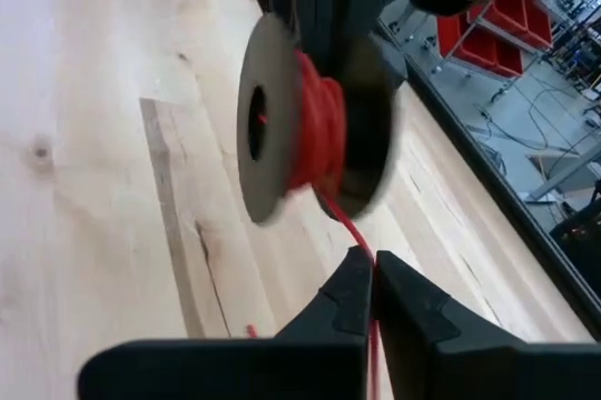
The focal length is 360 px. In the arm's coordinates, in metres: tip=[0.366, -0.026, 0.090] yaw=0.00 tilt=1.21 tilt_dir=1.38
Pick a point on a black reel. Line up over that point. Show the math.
Black reel: pixel (269, 82)
Where the gripper would land: (267, 374)
Gap right in the image ~ -0.046 m
Gap up in the image ~ 0.043 m
Image right, in the arm's axes = (cos(yaw), sin(yaw)) = (cos(0.00), sin(0.00)) = (1.000, 0.000)
Image up, in the arm's axes = (-sin(yaw), cos(yaw)) = (0.000, 1.000)
Move = gap right * image right + gap up * image up = -0.046 * (1.000, 0.000) + 0.043 * (0.000, 1.000) = (-0.046, 0.043) m
Goal = tip + move = (0.366, -0.026) + (-0.046, 0.043) = (0.320, 0.017) m
Distance to move = sqrt((-0.046)**2 + 0.043**2) = 0.063 m
Lined up already (within 0.02 m)? 0.063 >= 0.02, so no
